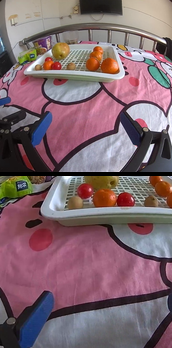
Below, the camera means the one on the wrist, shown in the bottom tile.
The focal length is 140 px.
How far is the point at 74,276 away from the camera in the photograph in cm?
14.8

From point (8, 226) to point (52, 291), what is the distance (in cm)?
15.9

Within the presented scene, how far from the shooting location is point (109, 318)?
0.118 m

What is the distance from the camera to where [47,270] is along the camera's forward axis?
6.09 inches

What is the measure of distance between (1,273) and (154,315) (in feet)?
0.602

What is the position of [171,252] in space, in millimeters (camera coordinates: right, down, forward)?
(116, -11, 159)

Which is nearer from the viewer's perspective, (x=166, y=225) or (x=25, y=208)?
(x=166, y=225)

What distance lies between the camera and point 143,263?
153 mm

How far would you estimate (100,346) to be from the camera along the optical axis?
0.103 metres

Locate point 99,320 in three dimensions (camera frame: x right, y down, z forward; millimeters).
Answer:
(11, 54, 117)

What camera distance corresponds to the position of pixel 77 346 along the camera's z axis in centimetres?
10.4

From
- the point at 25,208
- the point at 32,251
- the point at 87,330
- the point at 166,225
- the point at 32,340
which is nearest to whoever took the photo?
the point at 32,340

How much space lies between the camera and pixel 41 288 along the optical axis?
0.464 feet

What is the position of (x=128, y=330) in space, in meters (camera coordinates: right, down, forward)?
(0.035, 0.063, 0.109)

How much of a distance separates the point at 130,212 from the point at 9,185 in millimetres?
272

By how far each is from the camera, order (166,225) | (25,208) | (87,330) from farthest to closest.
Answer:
(25,208) > (166,225) > (87,330)

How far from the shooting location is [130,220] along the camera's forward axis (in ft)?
0.623

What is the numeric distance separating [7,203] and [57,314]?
26.0cm

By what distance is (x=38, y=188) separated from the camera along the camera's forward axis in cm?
28.4

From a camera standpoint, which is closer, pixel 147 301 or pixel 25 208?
pixel 147 301

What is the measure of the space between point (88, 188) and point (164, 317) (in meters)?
0.225

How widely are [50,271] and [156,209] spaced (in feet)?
0.527

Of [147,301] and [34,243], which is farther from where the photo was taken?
[34,243]
